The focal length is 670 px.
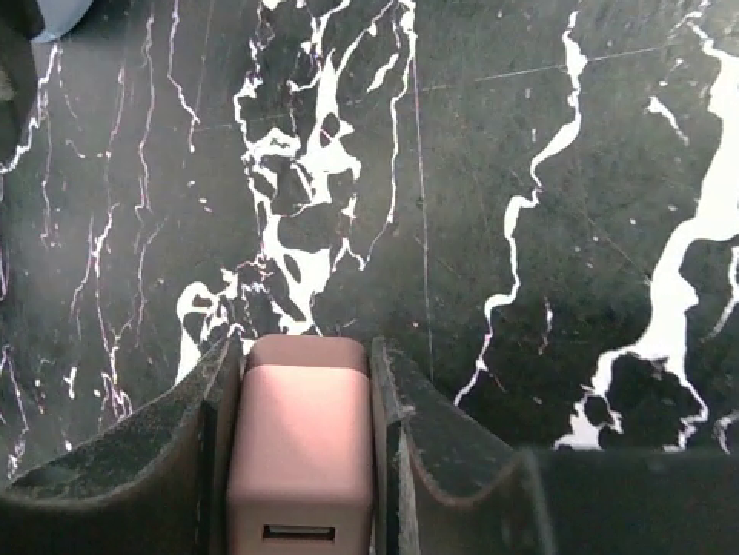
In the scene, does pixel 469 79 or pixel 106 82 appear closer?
pixel 469 79

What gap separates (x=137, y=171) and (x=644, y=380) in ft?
0.591

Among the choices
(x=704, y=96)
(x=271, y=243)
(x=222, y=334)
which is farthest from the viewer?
(x=222, y=334)

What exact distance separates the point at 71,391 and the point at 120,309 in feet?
0.201

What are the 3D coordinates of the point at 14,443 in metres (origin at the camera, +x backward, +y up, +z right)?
(-0.332, -0.085, -0.182)

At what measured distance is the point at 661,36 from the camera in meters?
0.134

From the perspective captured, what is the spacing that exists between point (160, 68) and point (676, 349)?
17.8cm

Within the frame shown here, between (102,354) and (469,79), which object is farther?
(102,354)

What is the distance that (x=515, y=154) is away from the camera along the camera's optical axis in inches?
6.12

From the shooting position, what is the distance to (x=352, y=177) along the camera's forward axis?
0.600ft

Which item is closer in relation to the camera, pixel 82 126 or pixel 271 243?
pixel 271 243

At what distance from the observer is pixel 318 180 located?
0.190 meters

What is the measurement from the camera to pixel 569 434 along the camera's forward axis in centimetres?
15.9

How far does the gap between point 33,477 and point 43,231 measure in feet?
0.773

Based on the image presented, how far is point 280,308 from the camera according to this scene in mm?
207

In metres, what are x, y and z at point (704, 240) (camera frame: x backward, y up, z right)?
(-0.135, 0.007, 0.067)

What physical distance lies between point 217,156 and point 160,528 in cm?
16.4

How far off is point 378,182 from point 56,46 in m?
0.160

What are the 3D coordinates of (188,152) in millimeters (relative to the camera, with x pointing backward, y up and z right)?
(-220, 42, -61)

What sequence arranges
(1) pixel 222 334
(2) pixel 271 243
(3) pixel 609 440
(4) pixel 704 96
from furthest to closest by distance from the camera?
(1) pixel 222 334 > (2) pixel 271 243 > (3) pixel 609 440 > (4) pixel 704 96

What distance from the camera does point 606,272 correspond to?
5.82 inches

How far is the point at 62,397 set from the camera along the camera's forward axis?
0.296 metres

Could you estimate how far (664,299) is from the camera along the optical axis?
142 mm
